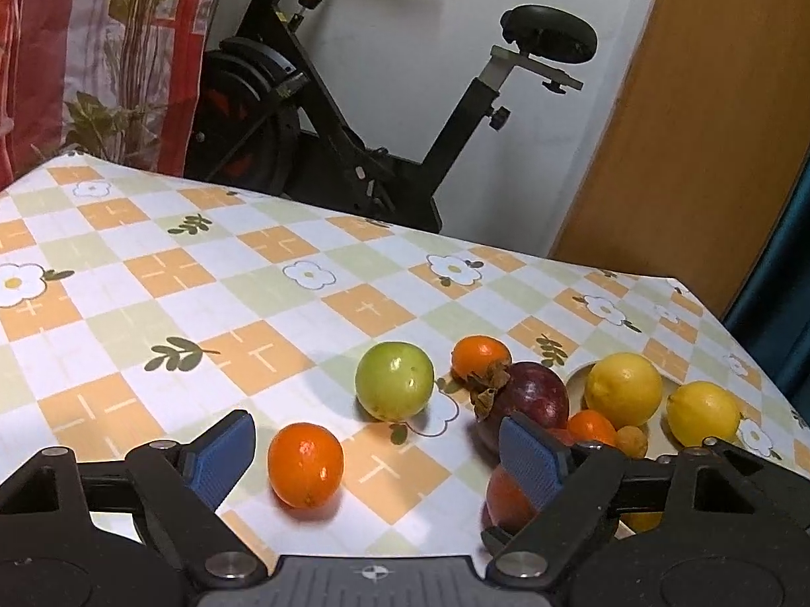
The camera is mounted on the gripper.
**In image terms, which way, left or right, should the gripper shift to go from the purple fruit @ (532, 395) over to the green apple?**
left

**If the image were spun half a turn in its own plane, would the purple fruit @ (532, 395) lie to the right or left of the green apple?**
left

